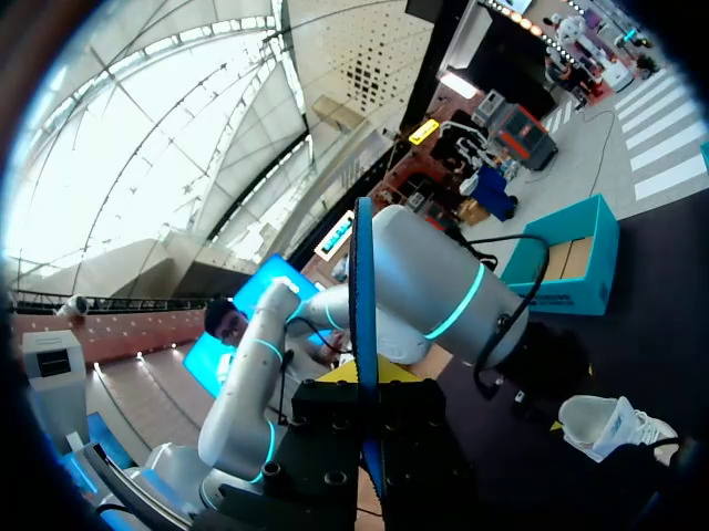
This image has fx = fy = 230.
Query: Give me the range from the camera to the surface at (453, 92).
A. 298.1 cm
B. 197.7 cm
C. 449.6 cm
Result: C
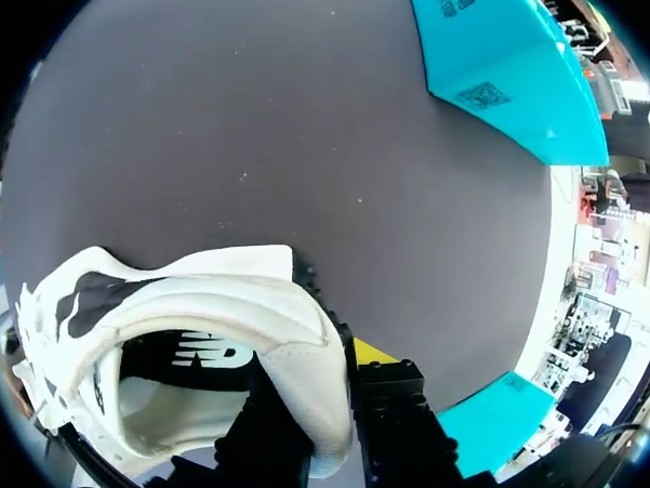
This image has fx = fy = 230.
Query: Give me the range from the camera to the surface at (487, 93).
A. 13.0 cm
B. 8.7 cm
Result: A
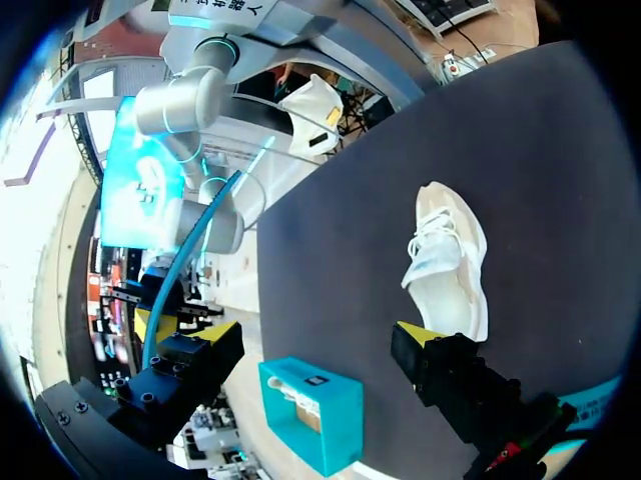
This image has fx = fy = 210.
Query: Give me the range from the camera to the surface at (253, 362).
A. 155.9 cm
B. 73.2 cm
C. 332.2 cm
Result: C
